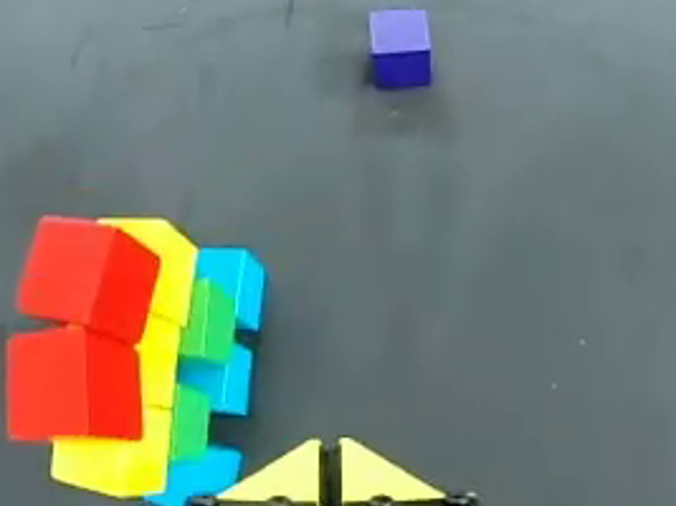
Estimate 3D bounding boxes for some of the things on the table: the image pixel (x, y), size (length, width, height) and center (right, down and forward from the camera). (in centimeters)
- purple cube: [398, 39], [3.1, 3.0, 3.1], [3.4, -10.7, 27.3] cm

